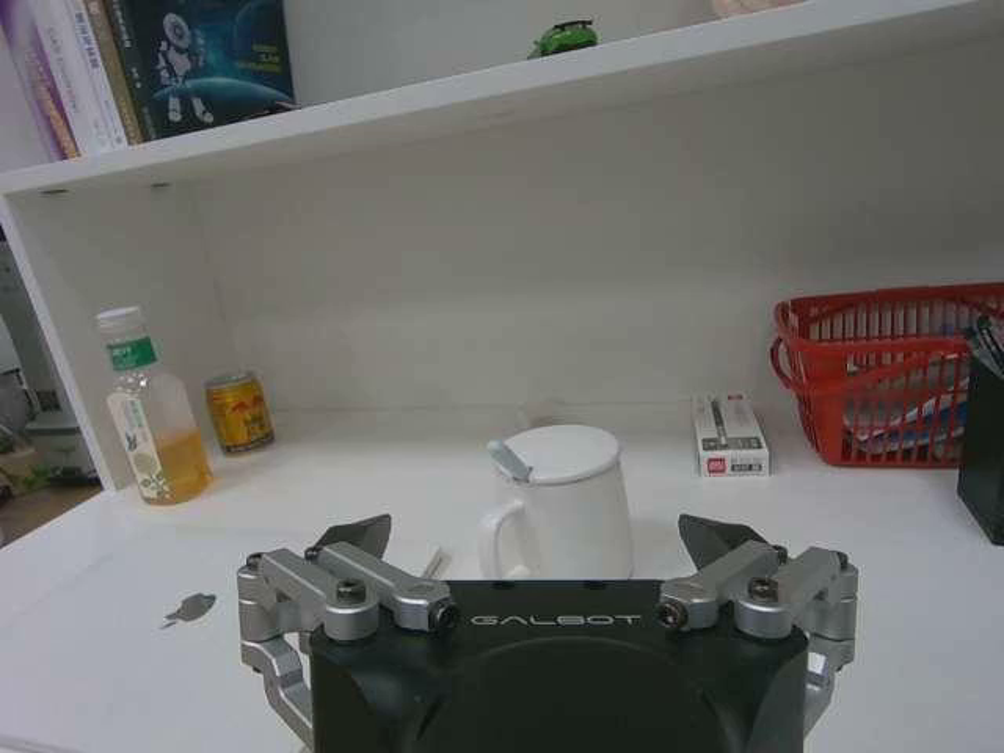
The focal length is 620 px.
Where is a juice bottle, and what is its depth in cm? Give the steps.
Position in the image: (148, 400)
Edges: (117, 309), (181, 501)
Size in pixels = √((181 - 117)² + (501 - 309)²) = 202 px
True size ≈ 20.3 cm
Distance = focal length · true size / size in pixels = 620 · 20.3 / 202 = 62.3 cm
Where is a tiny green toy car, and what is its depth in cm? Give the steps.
Position in the image: (573, 35)
Edges: (536, 43), (594, 30)
Size in pixels = √((594 - 536)² + (43 - 30)²) = 59 px
True size ≈ 4.2 cm
Distance = focal length · true size / size in pixels = 620 · 4.2 / 59 = 44.1 cm
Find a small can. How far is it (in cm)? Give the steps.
Position in the image: (236, 399)
Edges: (227, 373), (250, 448)
Size in pixels = √((250 - 227)² + (448 - 373)²) = 78 px
True size ≈ 9.4 cm
Distance = focal length · true size / size in pixels = 620 · 9.4 / 78 = 74.7 cm
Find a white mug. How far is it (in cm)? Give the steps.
Position in the image: (562, 498)
Edges: (498, 502), (626, 502)
Size in pixels = 626 - 498 = 128 px
True size ≈ 8.4 cm
Distance = focal length · true size / size in pixels = 620 · 8.4 / 128 = 40.7 cm
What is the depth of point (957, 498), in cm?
45.4
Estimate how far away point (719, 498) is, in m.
0.502
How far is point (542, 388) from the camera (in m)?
0.751
